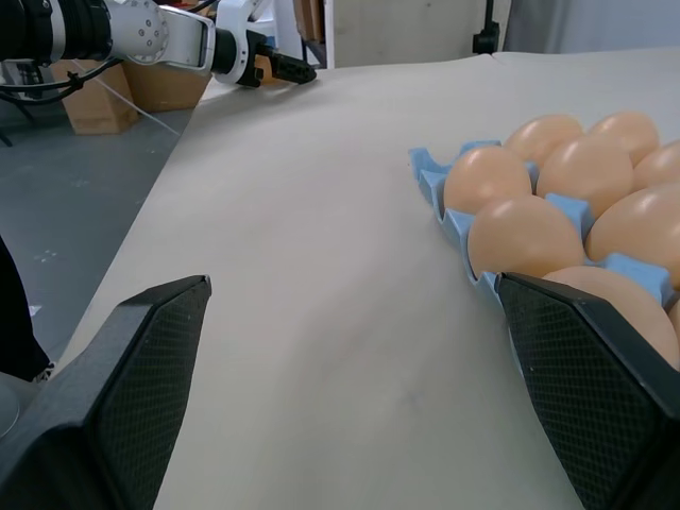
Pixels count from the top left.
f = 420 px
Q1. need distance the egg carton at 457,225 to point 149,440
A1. I get 15.2 centimetres.

